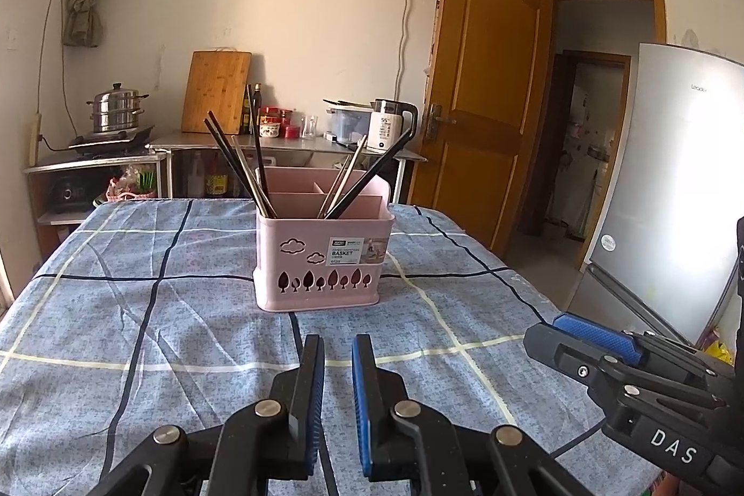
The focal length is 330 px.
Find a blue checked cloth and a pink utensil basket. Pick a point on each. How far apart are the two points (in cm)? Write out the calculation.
Blue checked cloth: pixel (150, 289), depth ≈ 35.0 cm
Pink utensil basket: pixel (311, 264), depth ≈ 35.2 cm
Difference in the image plane ≈ 20.1 cm
Depth difference = 35.2 - 35.0 = 0.2 cm
Distance = √(difference in the image plane² + depth difference²) = √(20.1² + 0.2²) = 20.1 cm
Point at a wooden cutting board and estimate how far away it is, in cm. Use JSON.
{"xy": [218, 73], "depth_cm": 137.4}
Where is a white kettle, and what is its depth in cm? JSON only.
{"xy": [388, 121], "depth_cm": 131.0}
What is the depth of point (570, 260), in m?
2.59
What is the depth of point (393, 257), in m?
0.50
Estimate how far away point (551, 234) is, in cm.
304.5
